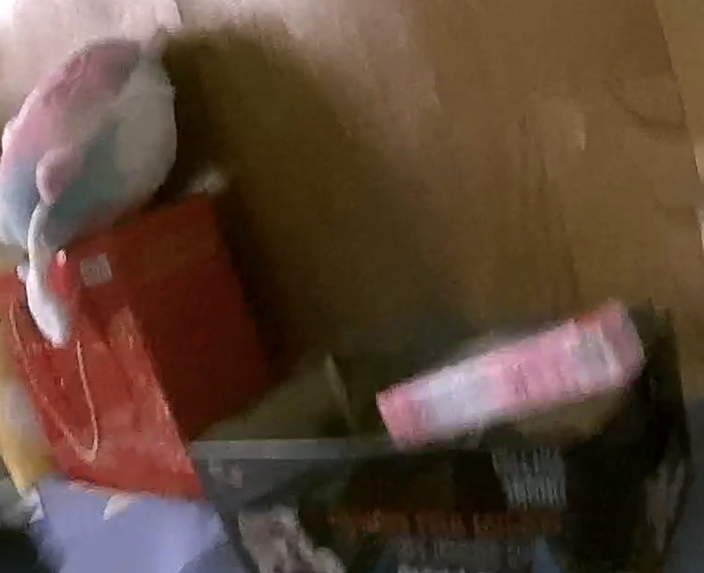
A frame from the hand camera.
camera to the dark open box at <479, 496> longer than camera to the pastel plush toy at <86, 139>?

no

